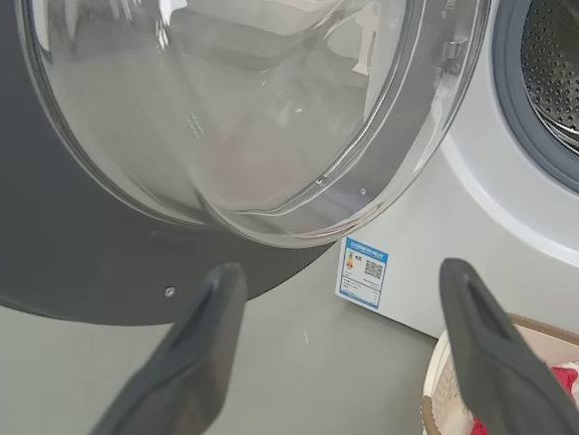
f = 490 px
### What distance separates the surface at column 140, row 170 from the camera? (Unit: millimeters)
275

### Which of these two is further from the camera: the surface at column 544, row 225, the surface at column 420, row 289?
surface at column 420, row 289

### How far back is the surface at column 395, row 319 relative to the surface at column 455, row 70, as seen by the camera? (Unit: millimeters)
355

